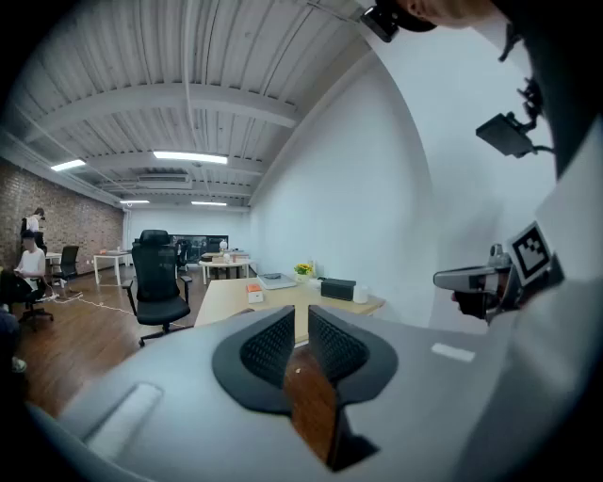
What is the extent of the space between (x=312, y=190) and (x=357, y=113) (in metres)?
0.887

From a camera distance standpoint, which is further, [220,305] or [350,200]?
[350,200]

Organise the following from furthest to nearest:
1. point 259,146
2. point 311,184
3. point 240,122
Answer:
point 259,146 → point 240,122 → point 311,184

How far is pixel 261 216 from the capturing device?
343.9 cm

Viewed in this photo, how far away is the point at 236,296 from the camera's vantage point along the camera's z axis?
90.4 centimetres

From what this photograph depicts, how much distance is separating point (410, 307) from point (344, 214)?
81.0 cm

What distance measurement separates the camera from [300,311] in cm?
70.9

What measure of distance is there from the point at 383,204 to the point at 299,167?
4.607 ft

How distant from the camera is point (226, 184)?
4153 mm

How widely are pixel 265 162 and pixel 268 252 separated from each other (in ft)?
7.016

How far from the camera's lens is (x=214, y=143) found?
220.4cm

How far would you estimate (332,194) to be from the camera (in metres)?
1.260

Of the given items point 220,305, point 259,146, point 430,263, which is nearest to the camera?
point 430,263

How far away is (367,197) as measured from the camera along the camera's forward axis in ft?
3.044

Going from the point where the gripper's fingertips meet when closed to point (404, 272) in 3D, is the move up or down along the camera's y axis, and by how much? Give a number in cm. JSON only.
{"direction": "down", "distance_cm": 12.6}

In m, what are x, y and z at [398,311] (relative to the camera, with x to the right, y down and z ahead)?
(0.569, 0.418, 0.700)

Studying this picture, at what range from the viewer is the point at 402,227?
715 millimetres

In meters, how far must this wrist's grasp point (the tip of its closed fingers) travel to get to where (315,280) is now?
1.053

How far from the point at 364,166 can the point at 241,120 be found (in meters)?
2.139

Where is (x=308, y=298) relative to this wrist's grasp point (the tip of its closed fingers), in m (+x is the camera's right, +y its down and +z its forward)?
(0.034, 0.320, 0.764)

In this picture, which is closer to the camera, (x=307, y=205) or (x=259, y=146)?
(x=307, y=205)

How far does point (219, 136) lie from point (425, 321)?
352.2 cm

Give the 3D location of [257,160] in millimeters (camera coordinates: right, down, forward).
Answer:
(-1049, -1911, 3027)

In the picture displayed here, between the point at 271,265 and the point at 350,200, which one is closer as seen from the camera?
the point at 350,200

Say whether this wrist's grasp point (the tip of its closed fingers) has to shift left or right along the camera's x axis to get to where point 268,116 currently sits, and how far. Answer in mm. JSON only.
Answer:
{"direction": "left", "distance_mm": 442}

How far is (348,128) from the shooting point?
1.047 metres

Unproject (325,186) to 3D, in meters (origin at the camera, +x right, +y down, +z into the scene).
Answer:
(0.232, -0.535, 1.341)
